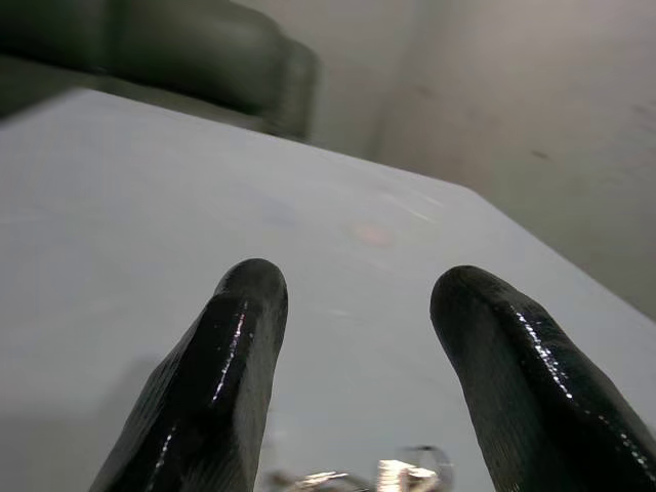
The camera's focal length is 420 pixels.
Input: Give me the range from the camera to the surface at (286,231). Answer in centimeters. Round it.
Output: approx. 38 centimeters
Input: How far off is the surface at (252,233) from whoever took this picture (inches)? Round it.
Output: approx. 14 inches
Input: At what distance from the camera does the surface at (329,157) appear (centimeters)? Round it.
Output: approx. 73 centimeters
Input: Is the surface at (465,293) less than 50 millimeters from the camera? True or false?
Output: false
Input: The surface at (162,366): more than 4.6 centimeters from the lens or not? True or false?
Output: true
